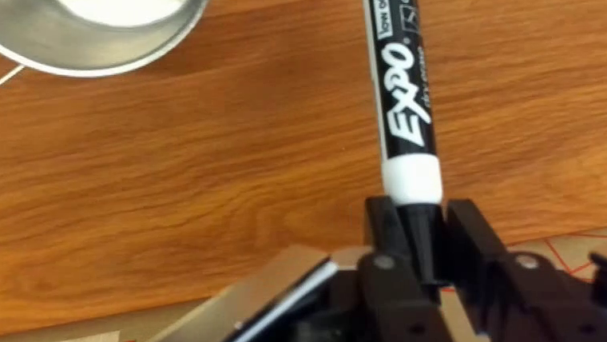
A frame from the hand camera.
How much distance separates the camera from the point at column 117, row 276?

It's about 0.330m away.

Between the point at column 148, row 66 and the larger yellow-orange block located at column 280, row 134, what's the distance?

There isn't a larger yellow-orange block in this view.

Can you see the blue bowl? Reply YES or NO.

NO

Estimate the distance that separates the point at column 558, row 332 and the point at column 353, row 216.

About 0.225m apart.

